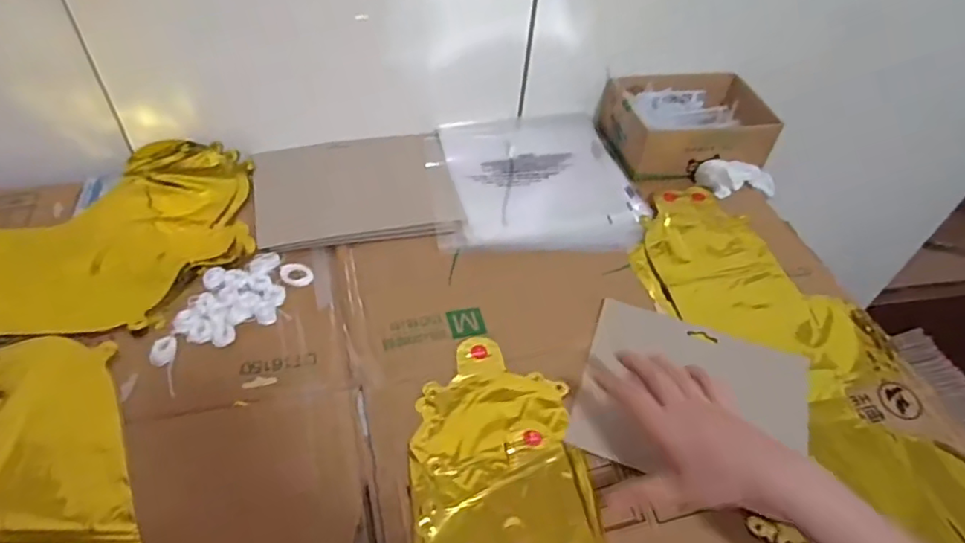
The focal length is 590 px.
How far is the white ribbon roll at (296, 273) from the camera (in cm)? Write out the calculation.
Opposite edges: (279, 275), (314, 275)
Physical size ≈ 3.3 cm
Size in the image = 314 − 279 = 35 px
Distance from the camera = focal length × physical size ÷ size in the image = 590 × 3.3 ÷ 35 = 55.6 cm
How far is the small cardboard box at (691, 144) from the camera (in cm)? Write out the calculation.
Opposite edges: (598, 130), (783, 124)
Physical size ≈ 24.1 cm
Size in the image = √((783 − 598)² + (130 − 124)²) = 185 px
Distance from the camera = focal length × physical size ÷ size in the image = 590 × 24.1 ÷ 185 = 76.9 cm
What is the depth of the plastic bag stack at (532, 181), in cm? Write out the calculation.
Opposite edges: (458, 203), (647, 203)
Physical size ≈ 22.3 cm
Size in the image = 647 − 458 = 189 px
Distance from the camera = focal length × physical size ÷ size in the image = 590 × 22.3 ÷ 189 = 69.6 cm
